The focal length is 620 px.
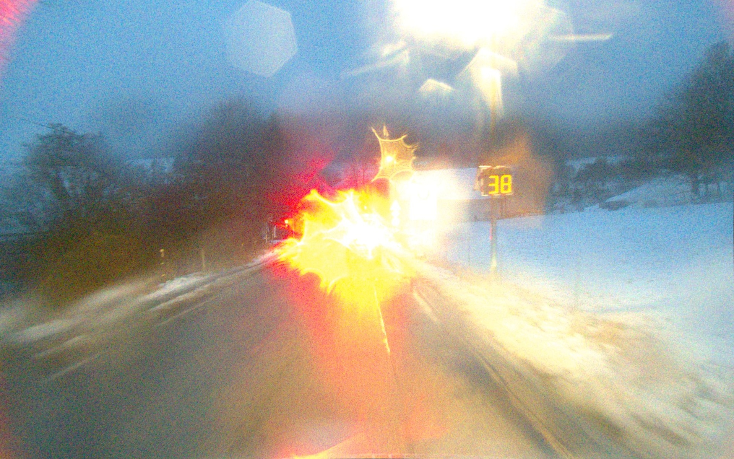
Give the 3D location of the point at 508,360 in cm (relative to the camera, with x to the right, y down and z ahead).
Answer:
(161, 153, 734)

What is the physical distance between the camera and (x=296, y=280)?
18.9 meters

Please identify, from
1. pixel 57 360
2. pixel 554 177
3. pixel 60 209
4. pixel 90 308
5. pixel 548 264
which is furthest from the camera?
pixel 548 264

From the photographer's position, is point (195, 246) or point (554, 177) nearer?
point (554, 177)

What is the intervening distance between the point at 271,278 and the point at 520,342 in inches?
531

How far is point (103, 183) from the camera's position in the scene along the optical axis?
50.6 feet

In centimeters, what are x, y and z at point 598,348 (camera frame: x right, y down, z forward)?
(283, 147, 775)

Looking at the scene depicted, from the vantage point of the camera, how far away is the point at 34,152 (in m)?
15.8

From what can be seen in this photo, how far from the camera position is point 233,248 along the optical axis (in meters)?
35.0

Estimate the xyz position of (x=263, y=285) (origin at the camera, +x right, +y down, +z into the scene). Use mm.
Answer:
(-3208, 1670, 18120)

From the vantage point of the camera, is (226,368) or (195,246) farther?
(195,246)

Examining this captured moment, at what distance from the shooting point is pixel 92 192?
48.7ft

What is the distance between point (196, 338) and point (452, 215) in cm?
2079

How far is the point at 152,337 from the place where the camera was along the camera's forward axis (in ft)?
32.7

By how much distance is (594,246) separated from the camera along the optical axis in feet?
98.1

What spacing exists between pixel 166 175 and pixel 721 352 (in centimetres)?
2525

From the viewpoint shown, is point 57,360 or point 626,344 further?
point 57,360

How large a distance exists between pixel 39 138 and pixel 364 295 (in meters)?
9.36

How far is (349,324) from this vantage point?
32.9 ft

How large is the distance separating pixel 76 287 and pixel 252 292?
4.24 metres

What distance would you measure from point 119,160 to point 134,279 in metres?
3.99

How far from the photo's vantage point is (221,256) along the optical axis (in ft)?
95.4

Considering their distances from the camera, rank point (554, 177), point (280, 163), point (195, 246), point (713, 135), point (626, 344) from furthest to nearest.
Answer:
1. point (713, 135)
2. point (280, 163)
3. point (195, 246)
4. point (554, 177)
5. point (626, 344)
